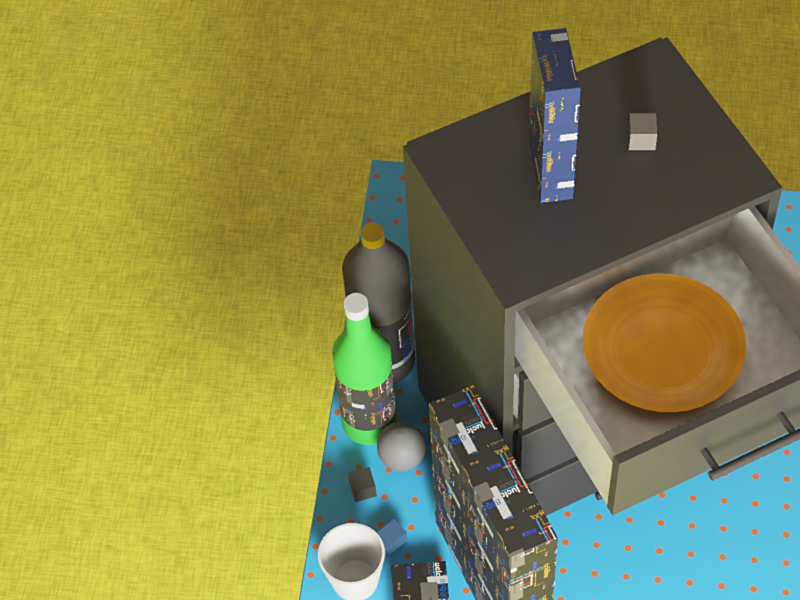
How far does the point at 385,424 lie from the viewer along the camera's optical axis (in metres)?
2.415

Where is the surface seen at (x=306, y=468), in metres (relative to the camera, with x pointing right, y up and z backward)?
(-0.164, -0.296, -3.123)

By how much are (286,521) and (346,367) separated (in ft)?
2.770

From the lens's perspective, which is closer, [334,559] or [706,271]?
[706,271]

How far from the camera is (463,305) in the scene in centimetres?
206.2

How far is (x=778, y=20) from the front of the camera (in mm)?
3638

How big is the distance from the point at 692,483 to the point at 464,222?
2.065 feet

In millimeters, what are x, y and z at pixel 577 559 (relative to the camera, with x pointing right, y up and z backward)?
(234, -341, -2340)

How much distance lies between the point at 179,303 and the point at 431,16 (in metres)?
0.843

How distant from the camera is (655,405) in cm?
196.2

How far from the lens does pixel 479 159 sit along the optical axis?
2.013 meters

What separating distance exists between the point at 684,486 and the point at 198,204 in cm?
137.8

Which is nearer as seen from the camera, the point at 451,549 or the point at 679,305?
the point at 679,305

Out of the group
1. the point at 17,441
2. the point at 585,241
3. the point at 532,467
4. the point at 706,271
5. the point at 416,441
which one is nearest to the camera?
the point at 585,241

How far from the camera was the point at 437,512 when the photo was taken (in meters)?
2.335

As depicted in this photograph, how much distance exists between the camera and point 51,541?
306.6 centimetres

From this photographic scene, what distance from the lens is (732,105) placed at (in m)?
3.523
